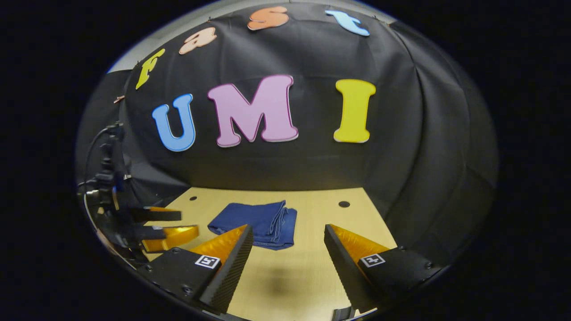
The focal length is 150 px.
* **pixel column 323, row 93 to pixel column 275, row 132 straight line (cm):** 27.2
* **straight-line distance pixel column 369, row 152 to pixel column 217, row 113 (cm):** 73.4
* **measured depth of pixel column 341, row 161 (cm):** 64.5
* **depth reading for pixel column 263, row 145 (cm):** 62.6
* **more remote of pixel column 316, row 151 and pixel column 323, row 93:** pixel column 316, row 151
